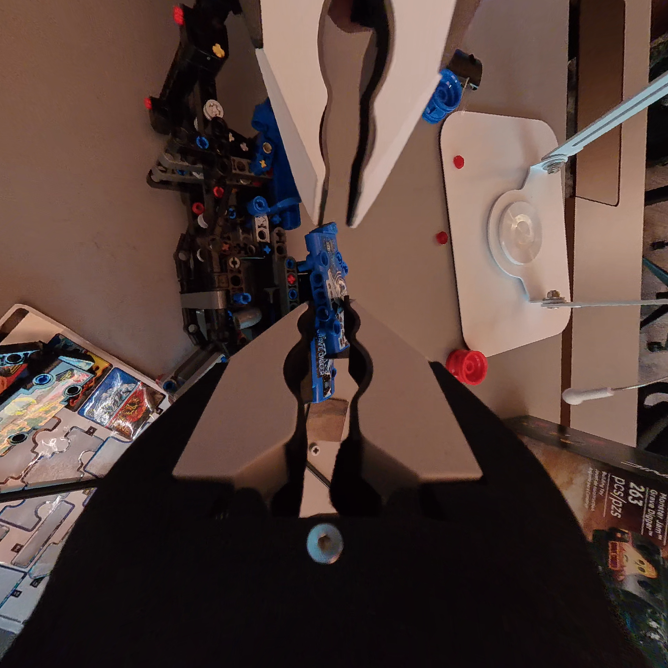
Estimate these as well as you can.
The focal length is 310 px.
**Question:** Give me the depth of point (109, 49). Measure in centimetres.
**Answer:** 16.9 cm from the camera.

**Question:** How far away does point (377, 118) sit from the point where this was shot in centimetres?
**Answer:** Estimated at 11.6 cm.

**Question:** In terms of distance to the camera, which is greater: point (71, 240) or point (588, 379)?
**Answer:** I think point (588, 379).

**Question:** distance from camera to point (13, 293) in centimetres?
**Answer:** Roughly 15.6 cm.

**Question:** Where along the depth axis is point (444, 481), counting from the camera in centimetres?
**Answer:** Close to 6.3 cm.

